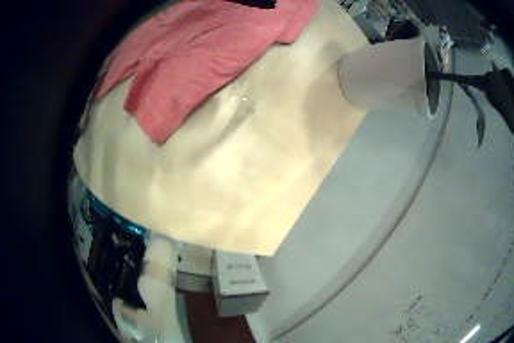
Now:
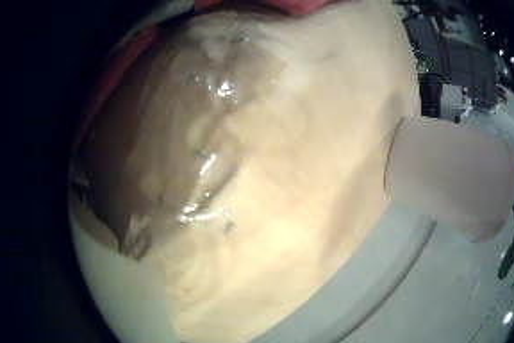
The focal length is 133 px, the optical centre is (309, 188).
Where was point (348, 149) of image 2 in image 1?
[301, 76]
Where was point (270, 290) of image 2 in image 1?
[279, 164]
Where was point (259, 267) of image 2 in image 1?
[269, 138]
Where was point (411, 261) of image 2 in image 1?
[417, 186]
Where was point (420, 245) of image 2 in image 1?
[424, 171]
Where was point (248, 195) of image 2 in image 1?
[259, 97]
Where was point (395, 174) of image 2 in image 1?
[344, 86]
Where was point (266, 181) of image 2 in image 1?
[265, 92]
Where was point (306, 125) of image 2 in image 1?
[275, 70]
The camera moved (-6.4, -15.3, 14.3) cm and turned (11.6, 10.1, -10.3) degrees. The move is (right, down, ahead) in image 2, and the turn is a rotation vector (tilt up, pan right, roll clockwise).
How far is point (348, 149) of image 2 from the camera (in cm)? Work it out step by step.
Same point in image 1: (301, 76)
Lens distortion: too large to triangulate
Depth ≈ 13.4 cm
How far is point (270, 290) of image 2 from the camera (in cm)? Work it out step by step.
Same point in image 1: (279, 164)
Lens distortion: too large to triangulate
Depth ≈ 15.3 cm
